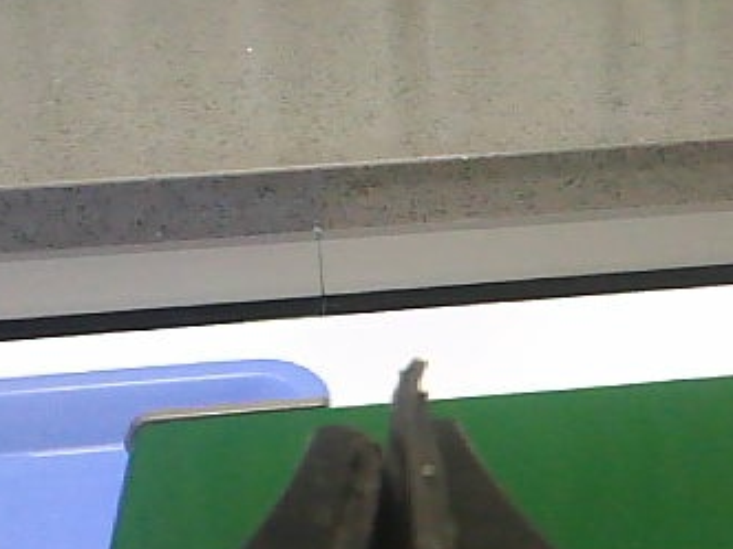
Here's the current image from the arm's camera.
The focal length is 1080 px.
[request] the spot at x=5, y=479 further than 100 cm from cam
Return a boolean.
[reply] False
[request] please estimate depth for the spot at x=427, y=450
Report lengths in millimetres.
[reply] 103 mm
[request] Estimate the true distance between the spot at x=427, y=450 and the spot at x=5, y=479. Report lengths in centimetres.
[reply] 45.1 cm
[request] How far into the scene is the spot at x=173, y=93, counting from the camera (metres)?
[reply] 0.675 m
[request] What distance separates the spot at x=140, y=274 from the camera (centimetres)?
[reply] 61.0 cm
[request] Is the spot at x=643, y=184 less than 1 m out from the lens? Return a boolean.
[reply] True
